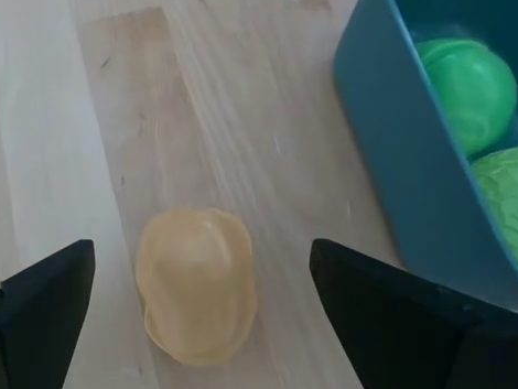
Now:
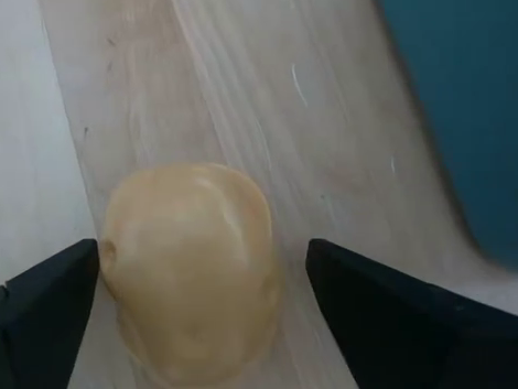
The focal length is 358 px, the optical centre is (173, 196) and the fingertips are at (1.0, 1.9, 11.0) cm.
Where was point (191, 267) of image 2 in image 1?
[196, 279]
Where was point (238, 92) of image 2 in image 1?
[234, 153]
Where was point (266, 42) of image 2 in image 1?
[255, 116]
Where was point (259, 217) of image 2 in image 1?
[243, 246]
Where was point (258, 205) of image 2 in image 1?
[242, 240]
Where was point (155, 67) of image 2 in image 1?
[174, 133]
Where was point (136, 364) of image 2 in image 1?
[154, 343]
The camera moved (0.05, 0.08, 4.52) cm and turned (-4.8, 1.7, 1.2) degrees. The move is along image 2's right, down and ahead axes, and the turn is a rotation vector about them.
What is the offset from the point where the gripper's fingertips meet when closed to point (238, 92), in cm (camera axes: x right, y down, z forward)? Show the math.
In image 1: (234, 153)
Lens distortion: small
With the camera's turn undone = (234, 153) rotated by (4.8, -1.7, -1.2) degrees = (223, 121)
Parallax in y = 121 - 92 = 29 px
Pixels from centre = 121 - 196 = -75 px
Depth = (focal length × move down - pixels from centre × move ahead) / parallax = (358 × 0.08 - (-75) × 4.52) / 29 = (28.64 - (-339)) / 29 = 367.64 / 29 = 12.7 cm
Right of the camera = (x - centre x) × depth / focal length = (238 - 173) × 12.7 / 358 = 2.3 cm
Down from the camera = (y - centre y) × depth / focal length = (92 - 196) × 12.7 / 358 = -3.7 cm
Offset = (right, down, depth) - fingertips = (2.3, -3.7, 12.7) - (1.0, 1.9, 11.0) = (1.3, -5.6, 1.7) cm
If I closed now, would that point be between the fingertips? no
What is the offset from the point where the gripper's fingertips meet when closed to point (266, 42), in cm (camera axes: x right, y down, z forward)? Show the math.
In image 1: (255, 116)
Lens distortion: small
With the camera's turn undone = (255, 116) rotated by (4.8, -1.7, -1.2) degrees = (244, 83)
Parallax in y = 83 - 42 = 41 px
Pixels from centre = 83 - 196 = -113 px
Depth = (focal length × move down - pixels from centre × move ahead) / parallax = (358 × 0.08 - (-113) × 4.52) / 41 = (28.64 - (-510.76)) / 41 = 539.4 / 41 = 13.2 cm
Right of the camera = (x - centre x) × depth / focal length = (266 - 173) × 13.2 / 358 = 3.4 cm
Down from the camera = (y - centre y) × depth / focal length = (42 - 196) × 13.2 / 358 = -5.7 cm
Offset = (right, down, depth) - fingertips = (3.4, -5.7, 13.2) - (1.0, 1.9, 11.0) = (2.4, -7.6, 2.2) cm
If I closed now, would that point be between the fingertips? no
